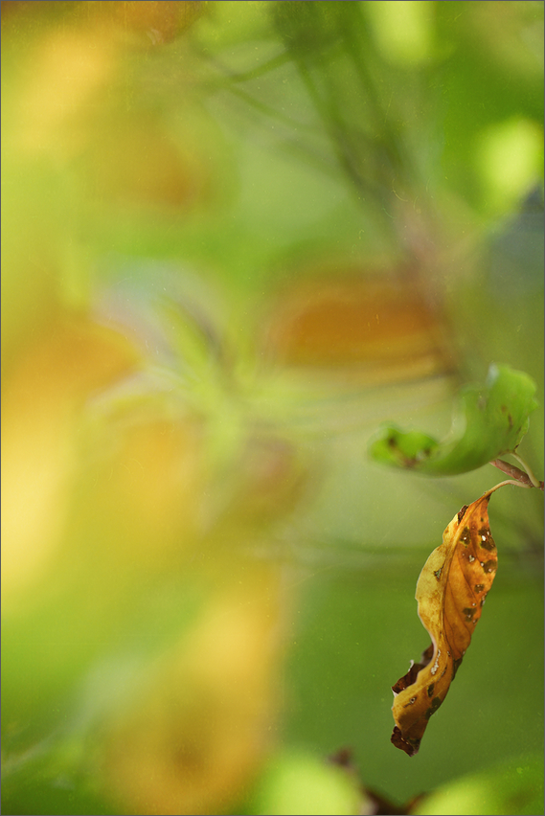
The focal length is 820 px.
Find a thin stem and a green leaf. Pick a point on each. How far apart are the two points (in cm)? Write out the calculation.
Thin stem: at (517, 472), depth ≈ 19.2 cm
Green leaf: at (468, 430), depth ≈ 15.9 cm
Gap in the image plane ≈ 2.2 cm
Depth gap = 19.2 - 15.9 = 3.3 cm
Total distance = √(gap in the image plane² + depth gap²) = √(2.2² + 3.3²) = 4.0 cm
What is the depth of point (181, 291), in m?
0.219
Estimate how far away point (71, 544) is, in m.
0.218
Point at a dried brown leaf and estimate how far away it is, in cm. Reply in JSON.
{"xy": [445, 618], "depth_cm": 18.5}
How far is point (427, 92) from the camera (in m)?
0.217
